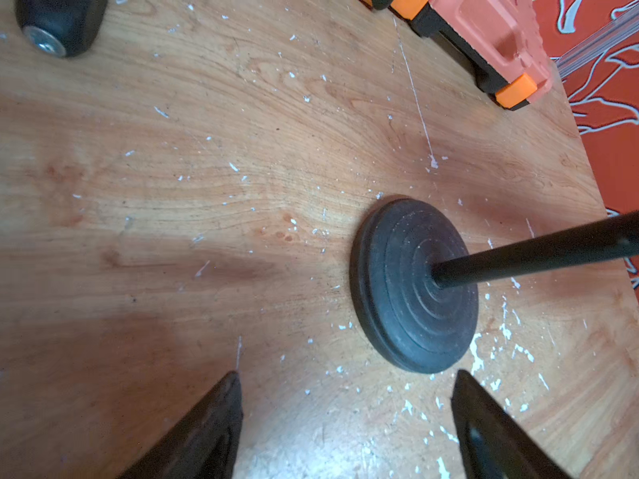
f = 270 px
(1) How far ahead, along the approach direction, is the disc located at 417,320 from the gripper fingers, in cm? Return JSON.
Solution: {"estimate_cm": 6.2}
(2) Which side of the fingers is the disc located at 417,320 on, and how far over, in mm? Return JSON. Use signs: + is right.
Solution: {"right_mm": 44}
